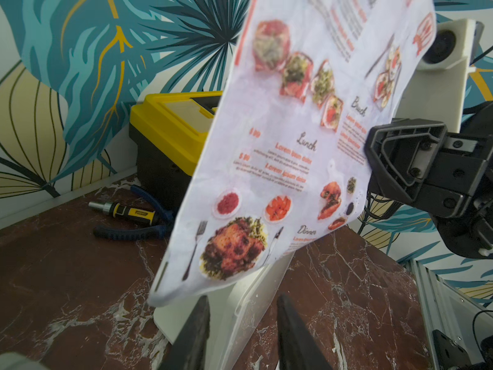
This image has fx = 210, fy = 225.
If x increases rightward in the image, is the image x of the menu located at column 326, row 58 minus the image x of the screwdriver located at column 147, row 217 negative or positive? Answer in JSON. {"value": "positive"}
Tallying items from right to left across the image, does the menu located at column 326, row 58 get tallied before the screwdriver located at column 147, row 217? Answer in JSON. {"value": "yes"}
Suppose the image is rotated 180 degrees. Which of the screwdriver located at column 147, row 217 or the menu located at column 326, row 58 would end up nearer the bottom edge? Answer in JSON. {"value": "the menu"}
If a loop walks image rows from top to bottom, which of the screwdriver located at column 147, row 217 or the menu located at column 326, row 58 does it hit last? Answer in JSON. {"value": "the screwdriver"}
With equal real widths, which would appear wider in the image: the menu located at column 326, row 58 or the screwdriver located at column 147, row 217? Answer in JSON. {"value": "the menu"}
Towing the menu located at column 326, row 58 and the screwdriver located at column 147, row 217 away from the lens together, is the menu located at column 326, row 58 the trailing one? Answer in JSON. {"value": "yes"}
